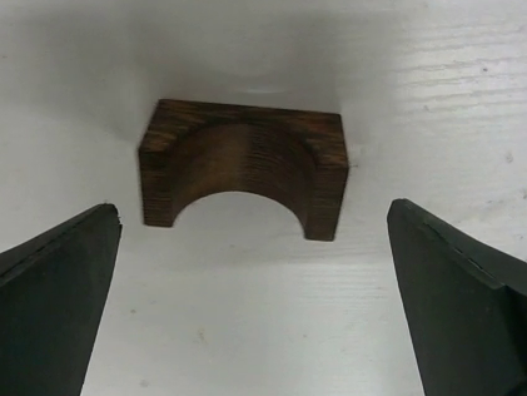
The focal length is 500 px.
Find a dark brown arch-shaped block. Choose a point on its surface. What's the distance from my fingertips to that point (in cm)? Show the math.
Where the fingertips would meet: pixel (252, 211), depth ≈ 14.9 cm
Dark brown arch-shaped block: pixel (202, 149), depth ≈ 14.2 cm
Ahead = object depth - fingertip depth = 14.2 - 14.9 = -0.7 cm
Right of the fingertips ≈ -1.4 cm
Down from the fingertips ≈ -1.9 cm
Total distance = sqrt(ahead^2 + right^2 + down^2) = sqrt((-0.7)^2 + (-1.4)^2 + (-1.9)^2) = 2.5 cm
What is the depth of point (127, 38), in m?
0.148
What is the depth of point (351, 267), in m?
0.201
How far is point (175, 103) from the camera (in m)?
0.157
